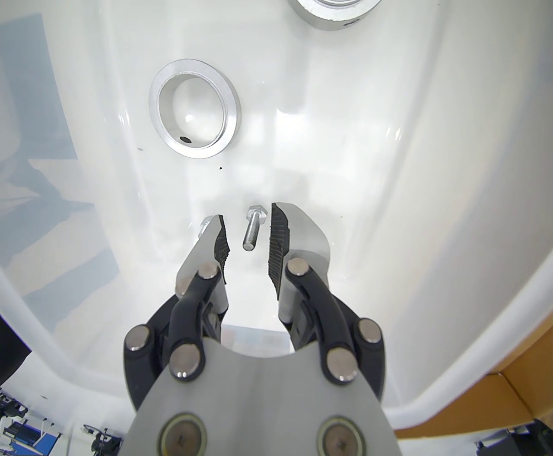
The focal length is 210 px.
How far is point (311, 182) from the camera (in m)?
0.139
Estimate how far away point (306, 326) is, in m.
0.075
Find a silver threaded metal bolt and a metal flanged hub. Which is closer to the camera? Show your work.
Silver threaded metal bolt: pixel (256, 216), depth: about 14.8 cm
Metal flanged hub: pixel (164, 87), depth: about 11.1 cm
Compare the depths: 11.1 < 14.8
Closer: metal flanged hub
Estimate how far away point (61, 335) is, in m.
0.104
